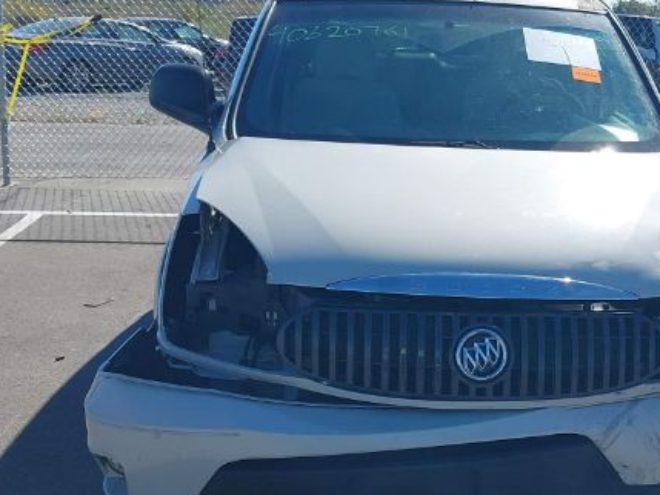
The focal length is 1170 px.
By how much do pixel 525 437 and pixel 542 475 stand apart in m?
0.12

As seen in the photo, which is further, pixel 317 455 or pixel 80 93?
pixel 80 93

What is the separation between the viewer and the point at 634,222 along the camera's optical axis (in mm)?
3633

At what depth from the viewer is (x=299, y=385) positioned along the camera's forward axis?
10.9ft

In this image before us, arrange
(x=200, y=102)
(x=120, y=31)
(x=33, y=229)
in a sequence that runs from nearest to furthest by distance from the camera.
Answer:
(x=200, y=102), (x=33, y=229), (x=120, y=31)

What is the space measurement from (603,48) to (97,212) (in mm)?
5741

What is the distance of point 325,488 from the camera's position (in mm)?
3129

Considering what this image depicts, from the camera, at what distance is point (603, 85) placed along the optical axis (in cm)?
493

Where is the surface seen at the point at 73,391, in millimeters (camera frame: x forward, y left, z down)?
(5636, 1212, 684)

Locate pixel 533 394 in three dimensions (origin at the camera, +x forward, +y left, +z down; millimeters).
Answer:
(3244, -572, 415)

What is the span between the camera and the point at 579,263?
3364 millimetres

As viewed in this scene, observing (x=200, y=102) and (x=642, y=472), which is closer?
(x=642, y=472)

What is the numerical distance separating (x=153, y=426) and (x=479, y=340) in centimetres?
93

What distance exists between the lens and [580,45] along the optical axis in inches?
200

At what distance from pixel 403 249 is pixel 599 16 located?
2513 millimetres

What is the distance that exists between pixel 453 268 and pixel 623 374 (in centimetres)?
58

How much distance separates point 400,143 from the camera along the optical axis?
4.41m

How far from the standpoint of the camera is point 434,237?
11.3 ft

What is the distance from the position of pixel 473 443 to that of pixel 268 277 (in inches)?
29.9

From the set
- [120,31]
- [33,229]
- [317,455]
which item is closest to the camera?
[317,455]

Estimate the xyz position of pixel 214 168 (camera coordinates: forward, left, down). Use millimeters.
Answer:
(4155, 402, -277)

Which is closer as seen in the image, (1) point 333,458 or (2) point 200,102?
(1) point 333,458

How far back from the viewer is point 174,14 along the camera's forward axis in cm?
1305
